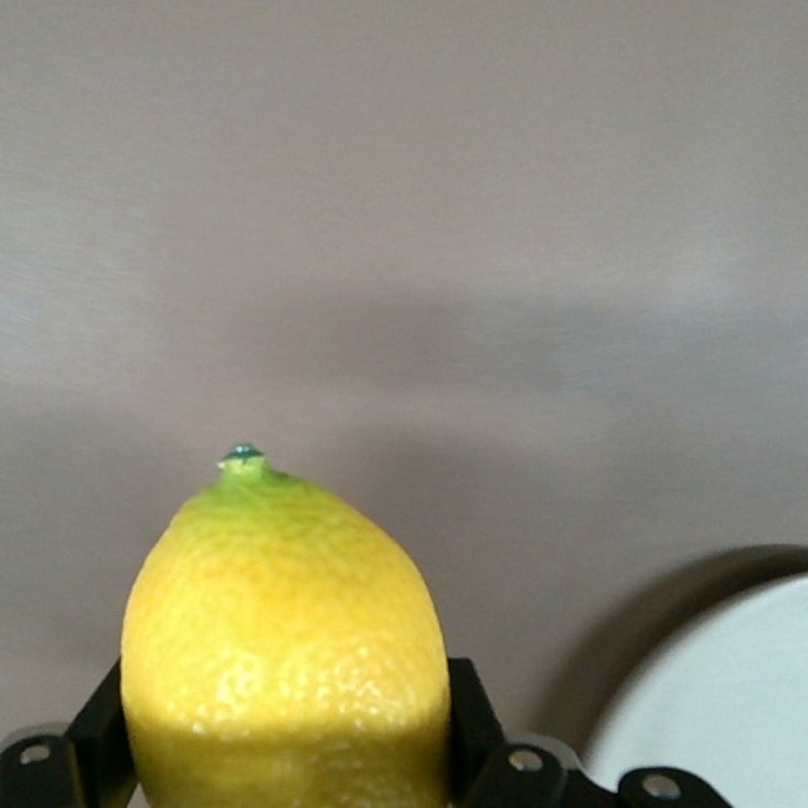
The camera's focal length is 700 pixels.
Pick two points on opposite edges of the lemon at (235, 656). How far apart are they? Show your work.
Actual span: about 5.7 cm
Opposite edges: (122, 656), (443, 656)
Span in pixels = 443 - 122 = 321 px
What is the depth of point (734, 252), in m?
0.243
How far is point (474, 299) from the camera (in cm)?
23.6
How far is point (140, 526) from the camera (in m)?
0.237
